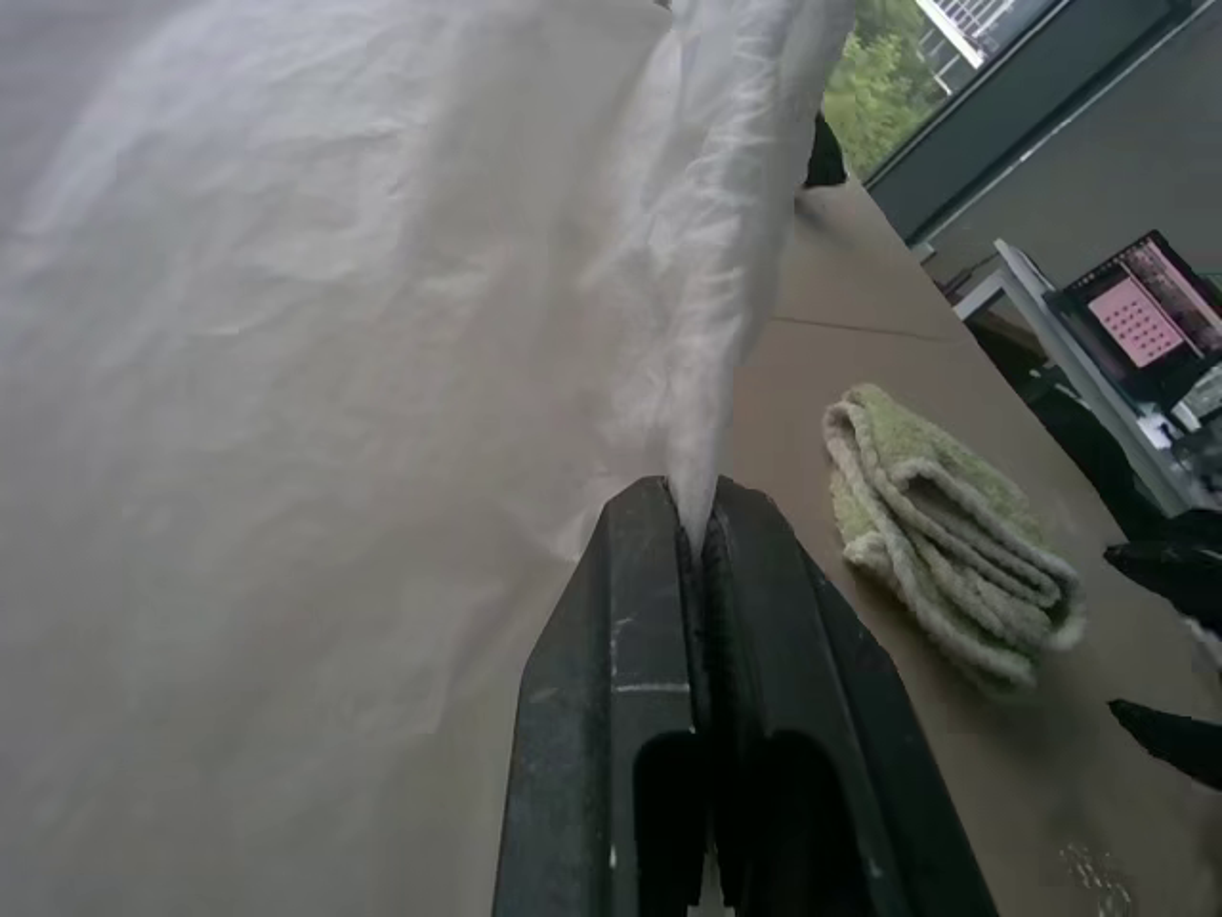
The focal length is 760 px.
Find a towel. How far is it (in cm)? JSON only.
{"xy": [936, 524], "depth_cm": 35.4}
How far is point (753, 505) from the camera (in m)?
0.08
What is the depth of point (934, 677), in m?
0.33
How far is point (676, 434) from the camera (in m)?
0.09
